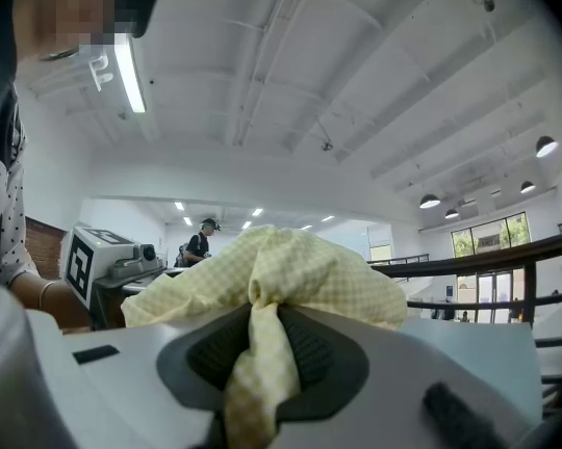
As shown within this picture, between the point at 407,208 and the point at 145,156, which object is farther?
the point at 407,208

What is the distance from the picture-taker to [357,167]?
4.390 meters

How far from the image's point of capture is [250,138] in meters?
3.129

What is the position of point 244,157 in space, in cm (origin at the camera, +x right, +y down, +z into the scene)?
(-75.8, -142.0, 310.8)

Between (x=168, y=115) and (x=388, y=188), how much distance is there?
6535 mm

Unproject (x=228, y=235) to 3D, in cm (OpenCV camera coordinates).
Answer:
(-201.2, 41.9, 580.4)

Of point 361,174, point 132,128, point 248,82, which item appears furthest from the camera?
point 361,174

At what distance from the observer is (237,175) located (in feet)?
9.835

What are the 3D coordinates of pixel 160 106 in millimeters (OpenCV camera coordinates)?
(-1998, -2062, 1876)

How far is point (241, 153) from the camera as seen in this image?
3.107 m

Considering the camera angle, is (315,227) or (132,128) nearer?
(132,128)

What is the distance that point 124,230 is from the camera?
3270mm

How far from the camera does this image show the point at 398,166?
12.688 feet

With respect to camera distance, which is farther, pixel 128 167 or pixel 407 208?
pixel 407 208

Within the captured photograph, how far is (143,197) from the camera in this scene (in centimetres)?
224.2

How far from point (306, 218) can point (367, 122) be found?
3.748 m

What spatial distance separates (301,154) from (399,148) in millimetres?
2628

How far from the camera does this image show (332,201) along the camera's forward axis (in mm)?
3859

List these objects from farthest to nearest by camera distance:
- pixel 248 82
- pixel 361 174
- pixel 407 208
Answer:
1. pixel 407 208
2. pixel 361 174
3. pixel 248 82

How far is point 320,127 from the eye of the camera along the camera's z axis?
117.84 inches

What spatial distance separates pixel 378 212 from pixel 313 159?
8.614ft

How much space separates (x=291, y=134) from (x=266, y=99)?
1.020m

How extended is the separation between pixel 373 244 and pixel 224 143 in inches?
233.36
